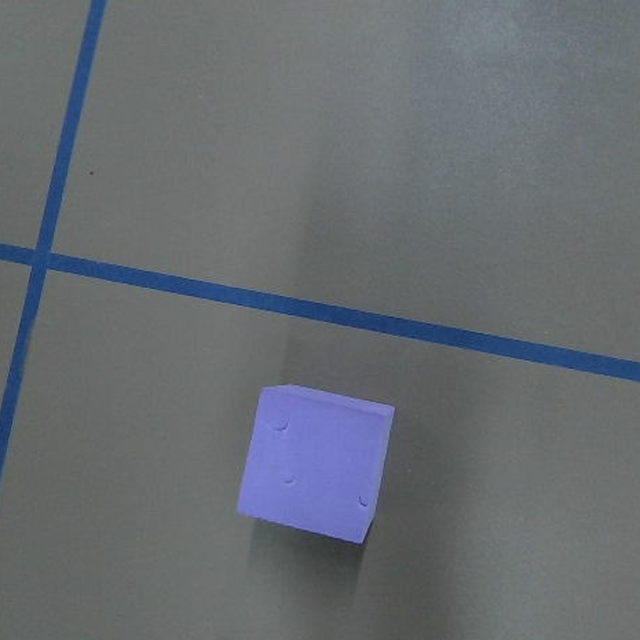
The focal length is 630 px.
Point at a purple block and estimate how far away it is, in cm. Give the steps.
Location: (320, 443)
Edges: (250, 447), (381, 475)
Apparent span = √((381 − 250)² + (475 − 447)²) = 134 px
Real span ≈ 6.2 cm
Depth = focal length × real span / apparent span = 630 × 6.2 / 134 = 29.1 cm
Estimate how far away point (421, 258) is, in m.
0.352
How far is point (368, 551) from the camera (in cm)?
34.7
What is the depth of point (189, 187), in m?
0.374
